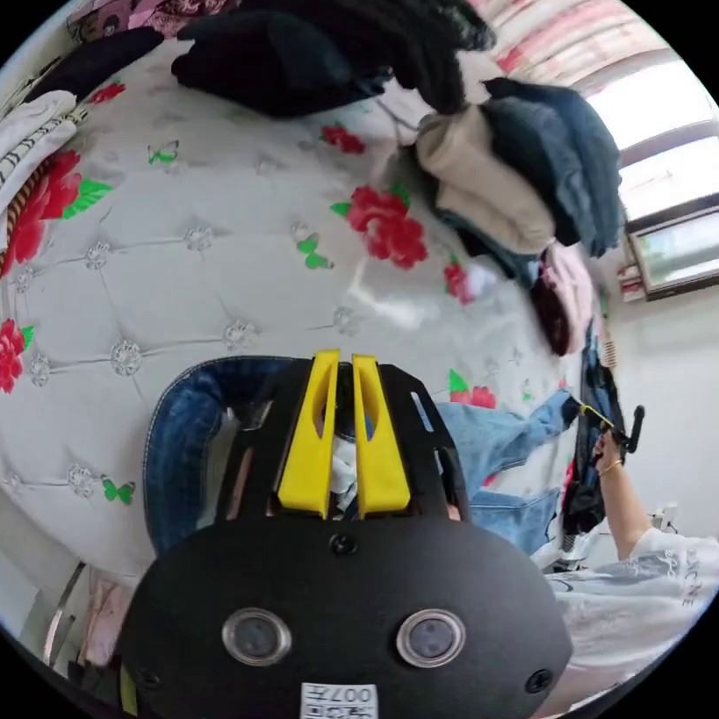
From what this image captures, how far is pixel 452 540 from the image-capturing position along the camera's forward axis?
1.87 inches

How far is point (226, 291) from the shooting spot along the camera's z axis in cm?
21.5

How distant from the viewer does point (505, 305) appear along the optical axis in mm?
460

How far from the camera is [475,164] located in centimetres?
25.1

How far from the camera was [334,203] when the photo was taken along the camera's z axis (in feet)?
0.931

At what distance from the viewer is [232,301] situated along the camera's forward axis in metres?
0.217

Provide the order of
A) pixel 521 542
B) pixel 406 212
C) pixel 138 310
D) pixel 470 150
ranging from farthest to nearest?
pixel 521 542 → pixel 406 212 → pixel 470 150 → pixel 138 310

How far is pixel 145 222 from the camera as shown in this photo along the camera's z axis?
0.171 metres

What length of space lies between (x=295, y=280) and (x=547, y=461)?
0.745m

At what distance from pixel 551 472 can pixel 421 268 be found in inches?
27.34

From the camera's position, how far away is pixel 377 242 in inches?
12.22

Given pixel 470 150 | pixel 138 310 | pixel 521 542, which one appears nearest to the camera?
pixel 138 310

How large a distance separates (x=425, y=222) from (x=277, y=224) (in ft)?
0.808

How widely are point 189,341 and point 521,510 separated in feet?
2.172

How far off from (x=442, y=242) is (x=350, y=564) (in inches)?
17.16

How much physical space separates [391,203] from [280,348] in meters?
0.279

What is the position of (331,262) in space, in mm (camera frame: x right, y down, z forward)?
(-32, -114, 274)

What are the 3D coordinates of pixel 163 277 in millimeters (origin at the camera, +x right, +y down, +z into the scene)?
(-188, -78, 183)

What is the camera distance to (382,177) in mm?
331

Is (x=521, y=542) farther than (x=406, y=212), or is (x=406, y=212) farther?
(x=521, y=542)

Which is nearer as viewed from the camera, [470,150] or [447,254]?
[470,150]

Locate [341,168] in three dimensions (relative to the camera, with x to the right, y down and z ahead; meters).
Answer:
(-0.023, -0.277, 0.295)

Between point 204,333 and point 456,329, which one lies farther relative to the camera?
point 456,329
